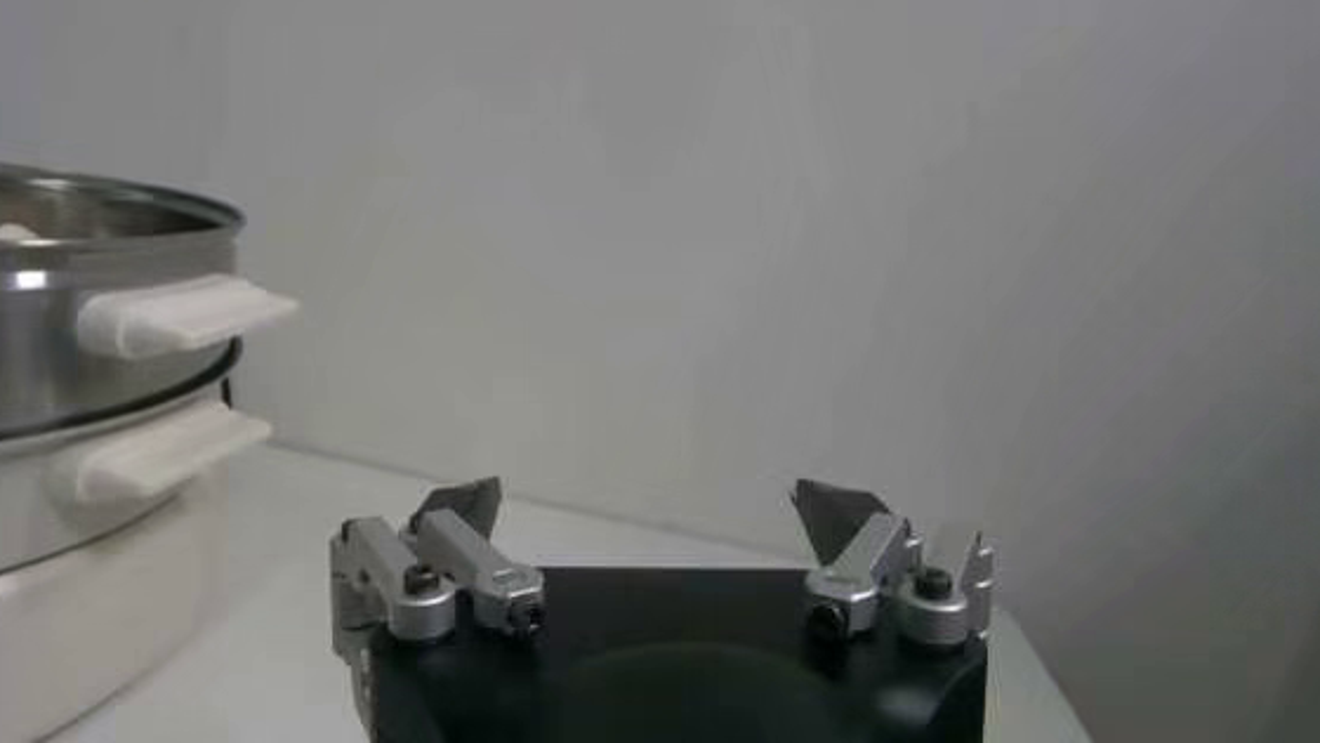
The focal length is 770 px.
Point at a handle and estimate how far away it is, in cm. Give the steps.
Position in the image: (185, 317)
Opposite edges: (79, 333), (288, 298)
Size in the image = √((288 − 79)² + (333 − 298)²) = 212 px
True size ≈ 8.9 cm
Distance = focal length × true size / size in the image = 770 × 8.9 / 212 = 32.3 cm
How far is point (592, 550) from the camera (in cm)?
56.5
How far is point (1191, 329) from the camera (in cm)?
52.3
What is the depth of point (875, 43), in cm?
52.7
